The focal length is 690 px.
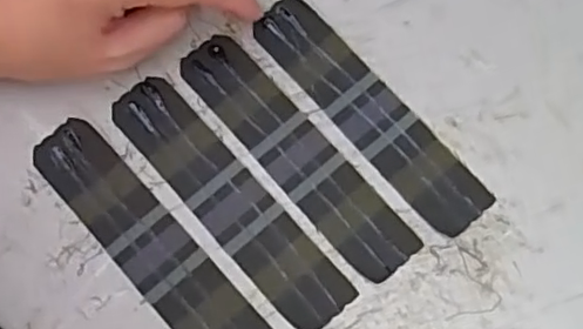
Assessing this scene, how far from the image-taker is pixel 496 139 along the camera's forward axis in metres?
0.32

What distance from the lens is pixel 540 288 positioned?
30.3 centimetres

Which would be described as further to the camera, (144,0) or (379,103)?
(379,103)

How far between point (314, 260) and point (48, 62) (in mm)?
146

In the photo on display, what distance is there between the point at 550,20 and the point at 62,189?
250 mm

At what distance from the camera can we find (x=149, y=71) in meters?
0.33

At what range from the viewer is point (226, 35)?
34.0cm

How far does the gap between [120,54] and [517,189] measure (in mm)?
190

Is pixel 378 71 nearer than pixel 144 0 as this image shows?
No

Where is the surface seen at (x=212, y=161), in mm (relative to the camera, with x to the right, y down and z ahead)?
(-36, -1, 319)

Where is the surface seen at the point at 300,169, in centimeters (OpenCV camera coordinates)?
(0.4, 0.2, 31.8)

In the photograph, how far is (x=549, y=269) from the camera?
305 mm

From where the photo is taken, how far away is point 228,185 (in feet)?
1.03

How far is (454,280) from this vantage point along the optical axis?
305 millimetres

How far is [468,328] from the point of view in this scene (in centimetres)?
29.8

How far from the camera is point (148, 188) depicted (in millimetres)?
318

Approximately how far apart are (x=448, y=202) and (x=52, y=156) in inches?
7.19

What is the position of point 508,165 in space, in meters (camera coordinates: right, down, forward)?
(0.101, 0.000, 0.317)

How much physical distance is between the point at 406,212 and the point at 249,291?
0.08 m

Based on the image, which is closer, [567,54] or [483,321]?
[483,321]

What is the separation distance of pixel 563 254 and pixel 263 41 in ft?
0.57
